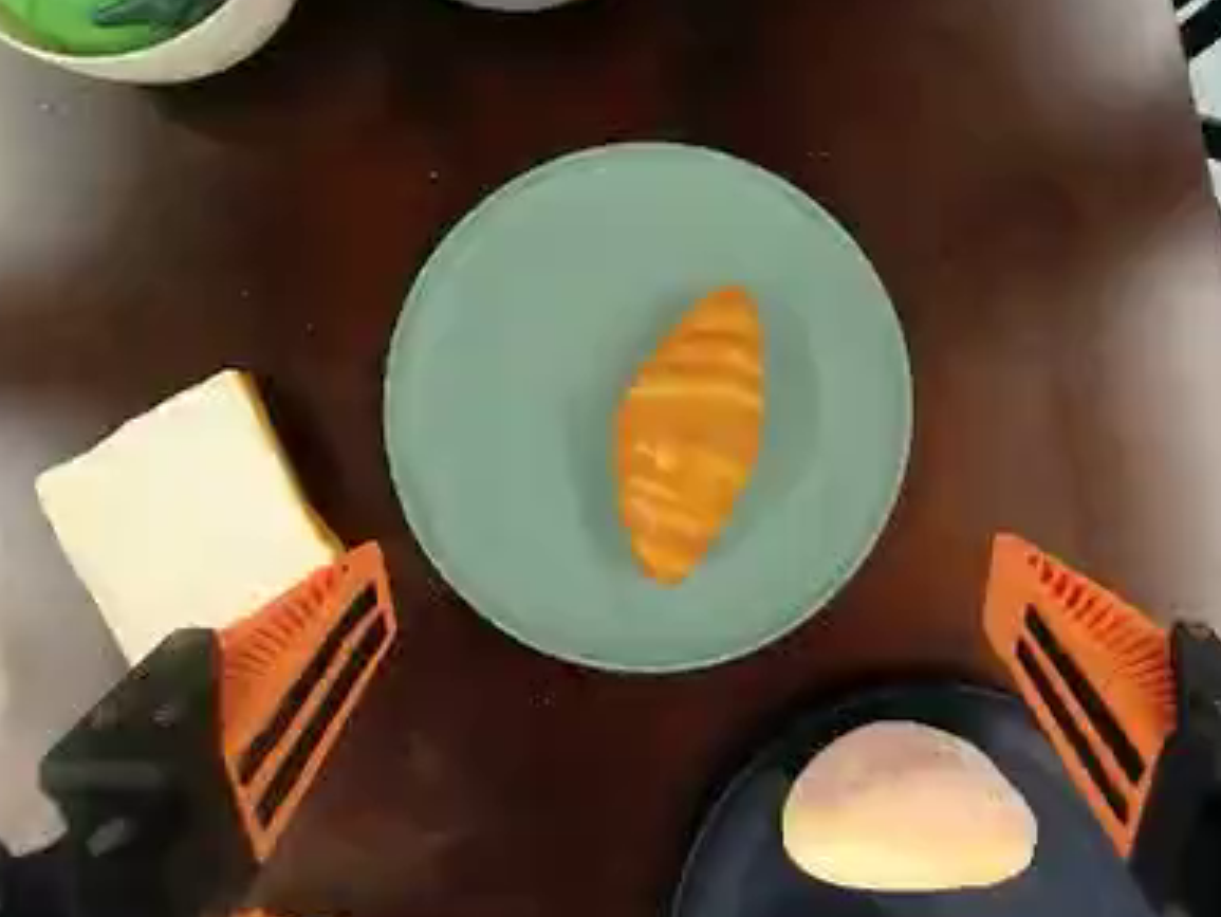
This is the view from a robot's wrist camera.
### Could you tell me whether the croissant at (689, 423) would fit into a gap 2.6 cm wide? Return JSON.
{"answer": false}

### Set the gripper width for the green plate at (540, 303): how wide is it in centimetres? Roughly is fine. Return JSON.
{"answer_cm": 26}

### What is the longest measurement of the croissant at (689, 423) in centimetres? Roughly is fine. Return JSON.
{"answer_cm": 12}

